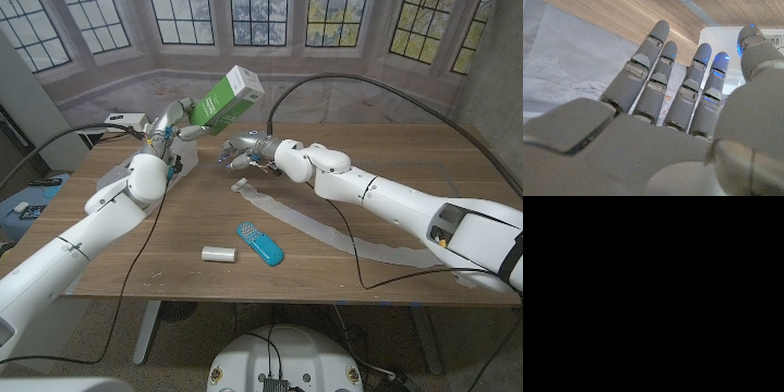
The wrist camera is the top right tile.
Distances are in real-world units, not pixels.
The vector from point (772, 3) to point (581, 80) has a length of 39.5 cm.
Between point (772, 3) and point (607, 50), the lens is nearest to point (772, 3).
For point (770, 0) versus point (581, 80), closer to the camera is point (770, 0).
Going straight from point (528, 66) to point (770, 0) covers 42.4 cm.
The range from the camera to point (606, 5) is 33.9 cm.
